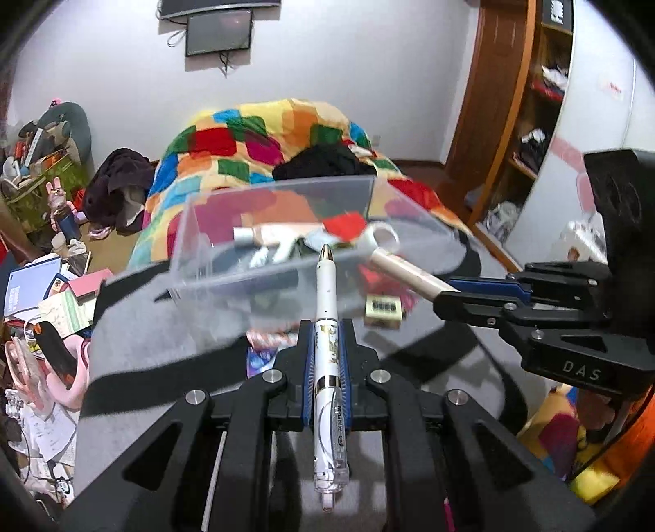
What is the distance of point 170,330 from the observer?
19.4 centimetres

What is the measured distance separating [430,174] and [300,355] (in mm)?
2494

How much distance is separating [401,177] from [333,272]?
746 millimetres

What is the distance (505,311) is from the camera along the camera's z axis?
0.102m

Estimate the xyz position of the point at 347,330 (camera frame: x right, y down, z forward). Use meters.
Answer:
(0.009, 0.030, 0.110)

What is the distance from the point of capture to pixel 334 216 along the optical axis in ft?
1.160

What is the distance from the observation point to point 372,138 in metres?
1.922

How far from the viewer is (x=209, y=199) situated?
0.883 ft

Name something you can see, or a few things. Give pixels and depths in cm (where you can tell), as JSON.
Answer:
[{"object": "colourful quilt", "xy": [262, 139], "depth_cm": 76.4}, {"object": "clear plastic bin", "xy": [229, 270]}, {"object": "white pen", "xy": [326, 295], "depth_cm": 12.9}, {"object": "blue packet", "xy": [260, 358], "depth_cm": 18.4}, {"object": "tube", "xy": [405, 268], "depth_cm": 15.9}]

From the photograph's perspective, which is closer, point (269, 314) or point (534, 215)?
point (269, 314)

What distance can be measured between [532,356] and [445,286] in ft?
0.247

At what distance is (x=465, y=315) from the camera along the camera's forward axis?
123mm

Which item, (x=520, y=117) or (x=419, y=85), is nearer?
(x=520, y=117)

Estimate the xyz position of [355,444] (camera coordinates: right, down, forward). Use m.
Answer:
(0.019, 0.125, 0.141)

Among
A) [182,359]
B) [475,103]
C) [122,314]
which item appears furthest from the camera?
[475,103]

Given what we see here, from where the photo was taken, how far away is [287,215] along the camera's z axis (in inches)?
12.77

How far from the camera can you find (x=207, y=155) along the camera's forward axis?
65.3 centimetres

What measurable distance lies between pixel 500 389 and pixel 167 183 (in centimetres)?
84.2
